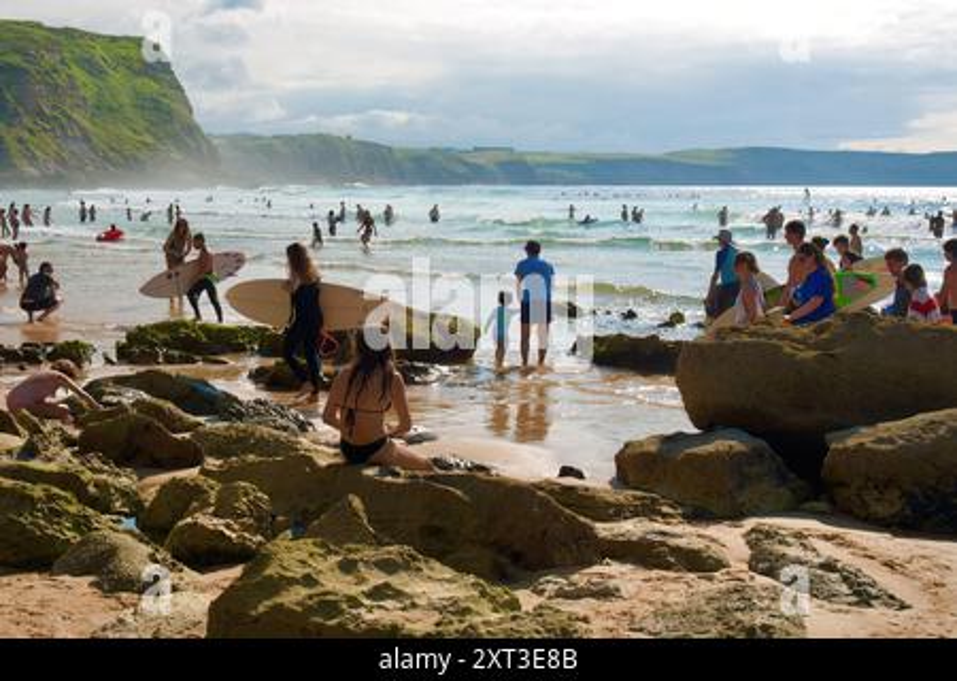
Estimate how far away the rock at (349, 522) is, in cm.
574.2
